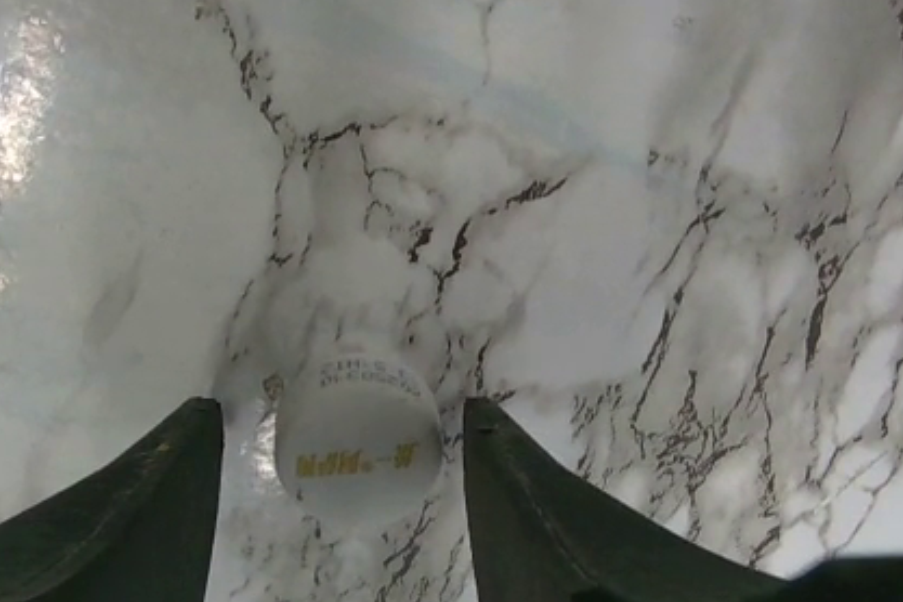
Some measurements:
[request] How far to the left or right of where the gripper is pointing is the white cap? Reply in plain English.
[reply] Close to 0.003m right.
